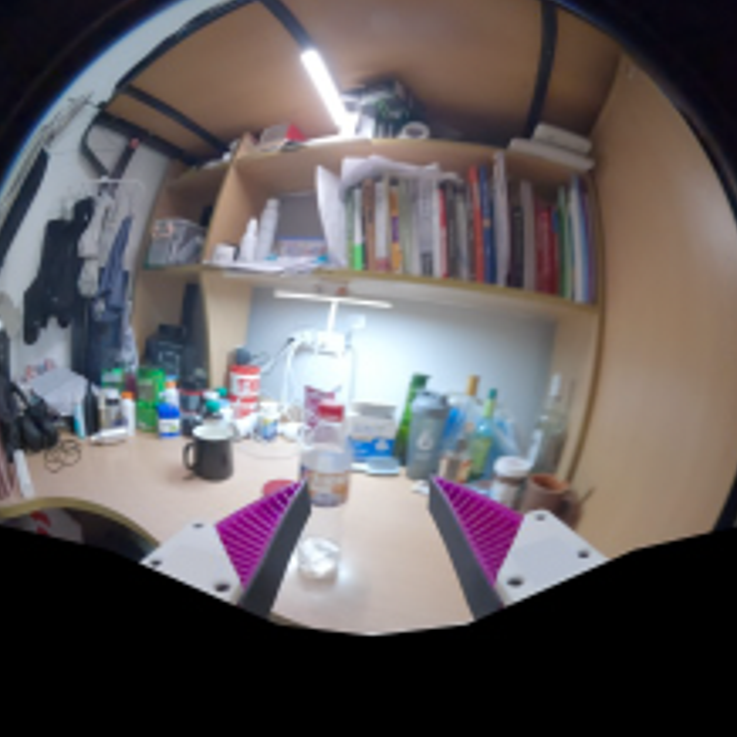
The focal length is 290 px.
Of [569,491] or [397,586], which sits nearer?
[397,586]

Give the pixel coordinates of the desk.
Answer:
[130,505]

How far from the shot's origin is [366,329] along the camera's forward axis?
3.341 feet

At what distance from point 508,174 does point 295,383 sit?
960mm

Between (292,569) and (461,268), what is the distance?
662mm

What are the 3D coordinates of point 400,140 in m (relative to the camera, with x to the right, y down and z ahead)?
(0.076, -0.562, 0.561)

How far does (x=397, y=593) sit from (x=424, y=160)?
919 millimetres

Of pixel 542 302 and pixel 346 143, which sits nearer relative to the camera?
pixel 542 302

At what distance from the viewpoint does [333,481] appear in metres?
0.339

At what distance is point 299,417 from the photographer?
93.3cm

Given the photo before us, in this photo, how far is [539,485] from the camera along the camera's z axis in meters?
0.549

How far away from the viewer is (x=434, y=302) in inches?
38.35

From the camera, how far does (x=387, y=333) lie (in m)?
1.008

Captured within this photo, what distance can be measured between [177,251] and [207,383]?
0.451 m

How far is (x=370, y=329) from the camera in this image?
1.016 metres

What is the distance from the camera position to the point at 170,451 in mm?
585

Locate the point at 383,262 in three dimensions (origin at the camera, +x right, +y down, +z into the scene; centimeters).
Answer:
(3.3, -23.8, 63.1)

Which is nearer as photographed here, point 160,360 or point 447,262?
point 447,262
